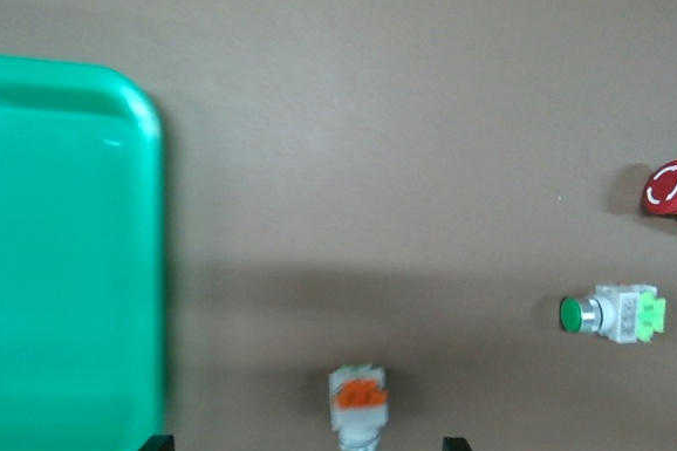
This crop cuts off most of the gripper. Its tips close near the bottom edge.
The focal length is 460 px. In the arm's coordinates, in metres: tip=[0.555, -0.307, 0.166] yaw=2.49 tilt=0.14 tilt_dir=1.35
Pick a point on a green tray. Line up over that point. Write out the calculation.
Green tray: at (62, 188)
Spot straight below the gripper: (310, 312)
Error right in the picture ≈ -0.162 m
Error up in the picture ≈ 0.092 m
Picture right, in the arm's axes = (cos(yaw), sin(yaw)) = (cos(2.49), sin(2.49)) = (-0.795, 0.606)
Picture up, in the arm's axes = (-sin(yaw), cos(yaw)) = (-0.606, -0.795)
Move = error right · picture right + error up · picture up = -0.162 · (-0.795, 0.606) + 0.092 · (-0.606, -0.795) = (0.073, -0.171) m
New position = tip + move = (0.555, -0.307) + (0.073, -0.171) = (0.628, -0.478) m
Length of the move = √(0.073² + (-0.171)²) = 0.186 m
Lined up before moving (within 0.02 m)? 0.186 ≥ 0.02, so no
